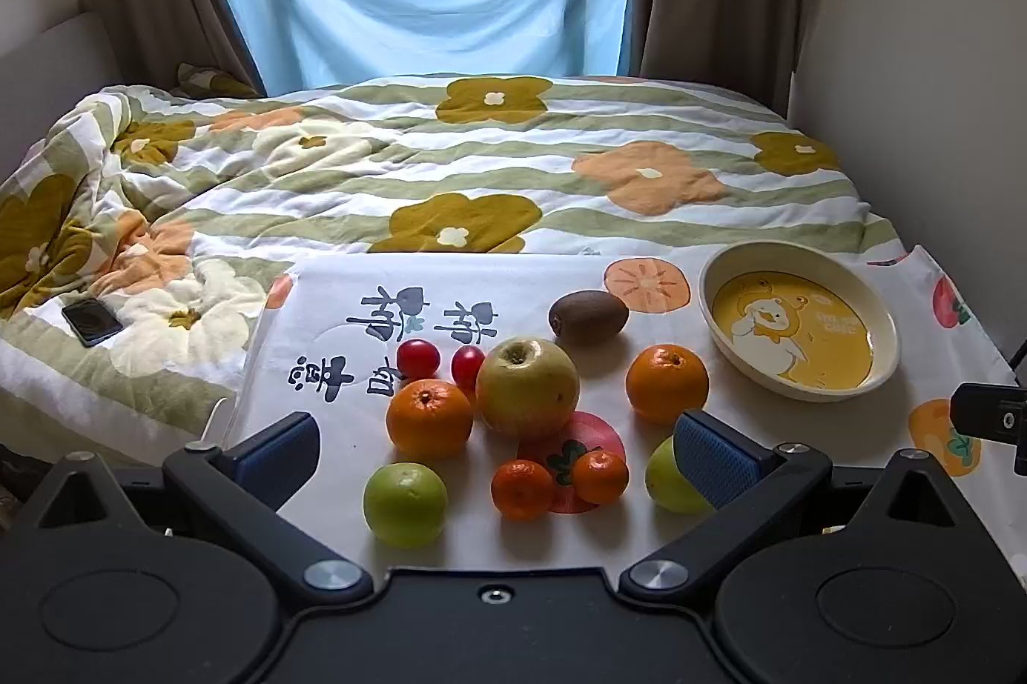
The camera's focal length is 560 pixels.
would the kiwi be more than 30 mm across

Yes.

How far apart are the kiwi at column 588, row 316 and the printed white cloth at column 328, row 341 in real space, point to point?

About 221 mm.

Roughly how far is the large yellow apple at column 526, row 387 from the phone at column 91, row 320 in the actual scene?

About 801 mm.

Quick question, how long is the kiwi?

About 68 mm.

